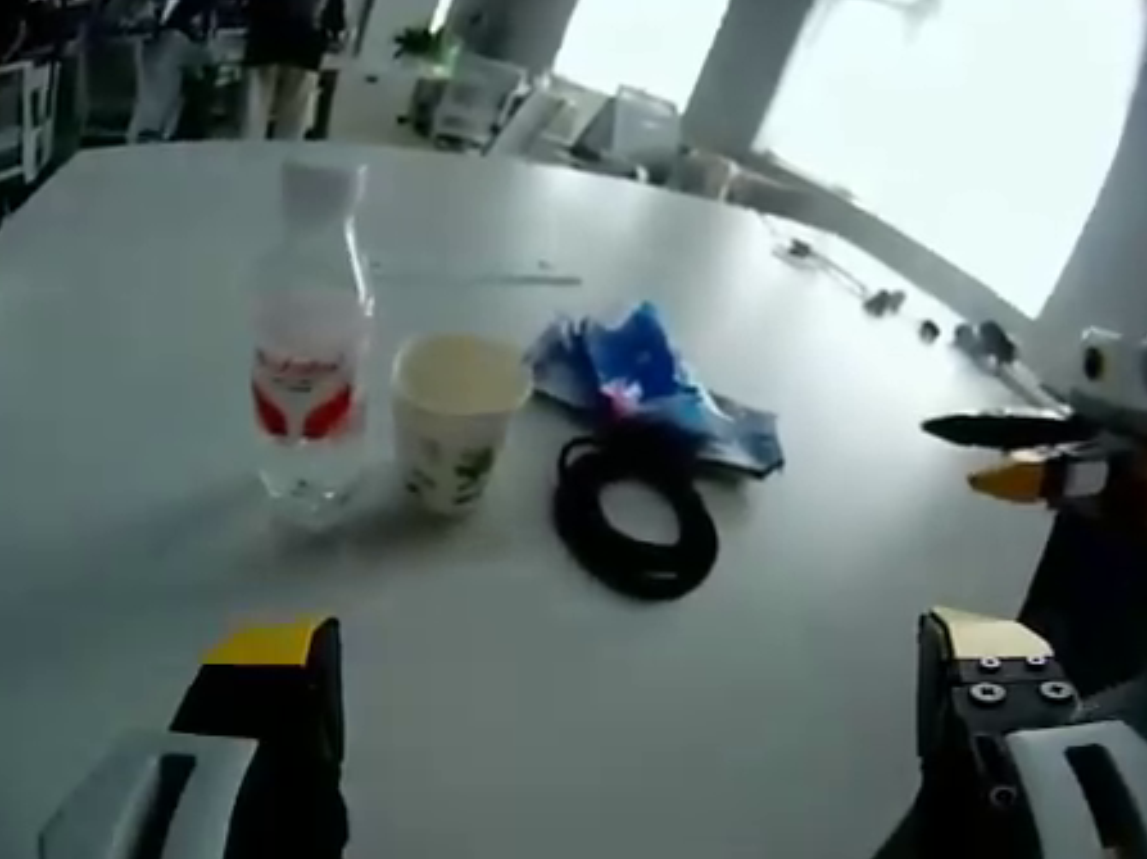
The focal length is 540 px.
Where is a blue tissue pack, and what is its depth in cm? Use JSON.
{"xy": [617, 375], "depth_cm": 42.1}
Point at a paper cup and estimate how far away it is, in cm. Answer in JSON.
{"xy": [463, 388], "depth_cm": 29.6}
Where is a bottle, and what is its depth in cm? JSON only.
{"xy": [314, 293], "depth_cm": 18.0}
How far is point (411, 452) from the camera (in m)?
0.252
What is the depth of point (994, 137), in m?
1.719
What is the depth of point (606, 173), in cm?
220.9
